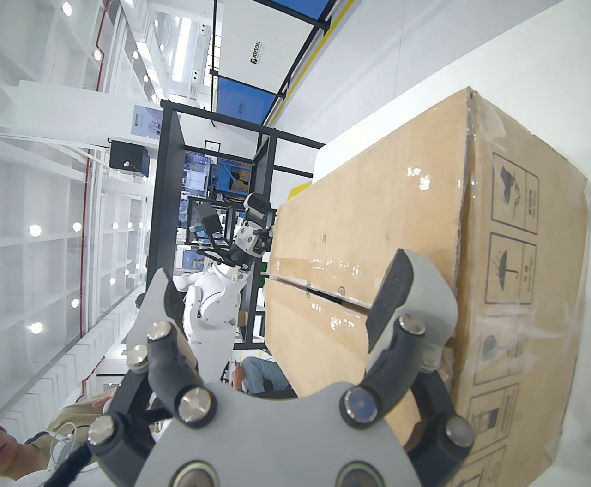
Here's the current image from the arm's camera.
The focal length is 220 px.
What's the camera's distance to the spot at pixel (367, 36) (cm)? It's roughly 149.3cm from the lens.
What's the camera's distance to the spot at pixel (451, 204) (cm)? It's roughly 9.9cm from the lens.
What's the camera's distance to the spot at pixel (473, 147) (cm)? It's roughly 10.0cm from the lens.
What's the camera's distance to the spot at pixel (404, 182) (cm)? It's roughly 12.6cm from the lens.
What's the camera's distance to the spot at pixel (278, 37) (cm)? It's roughly 229.0cm from the lens.
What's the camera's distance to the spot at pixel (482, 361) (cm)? It's roughly 9.3cm from the lens.
